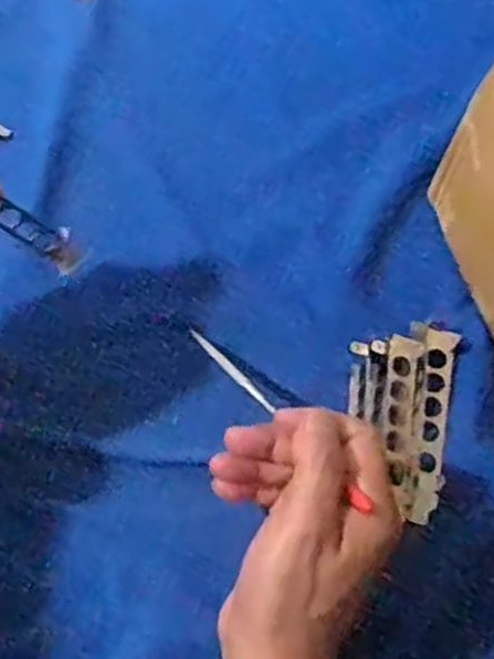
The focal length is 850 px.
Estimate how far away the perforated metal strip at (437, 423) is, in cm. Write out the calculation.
Edge pixels: (429, 325), (426, 525)
Physical size ~ 11.6 cm
Size in pixels = sqrt((429 - 426)**2 + (525 - 325)**2) = 200 px
Depth = focal length * physical size / size in pixels = 850 * 11.6 / 200 = 49.3 cm
